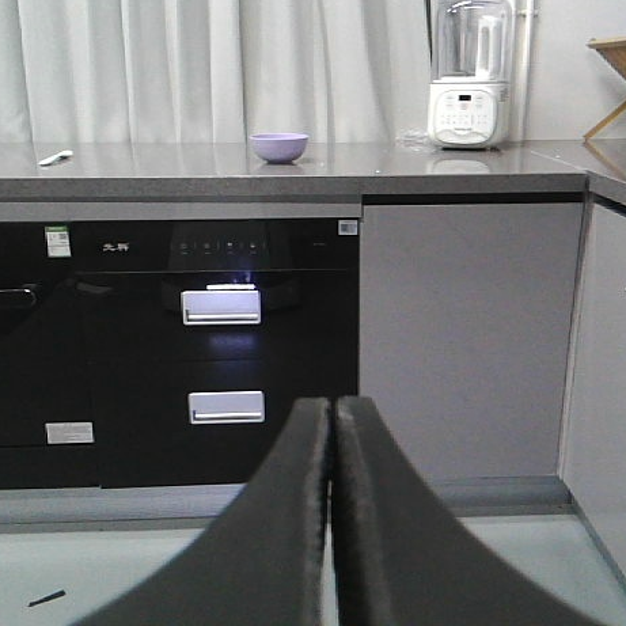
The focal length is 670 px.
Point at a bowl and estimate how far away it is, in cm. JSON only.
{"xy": [279, 145], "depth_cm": 146.0}
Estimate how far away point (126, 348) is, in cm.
145.1
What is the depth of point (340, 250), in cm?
140.8
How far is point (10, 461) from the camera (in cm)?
151.8
